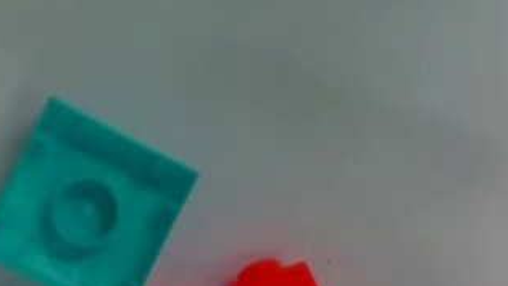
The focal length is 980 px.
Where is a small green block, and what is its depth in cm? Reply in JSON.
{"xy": [86, 212], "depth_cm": 18.8}
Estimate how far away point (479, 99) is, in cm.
20.3
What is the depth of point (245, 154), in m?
0.199
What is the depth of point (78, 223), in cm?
18.7
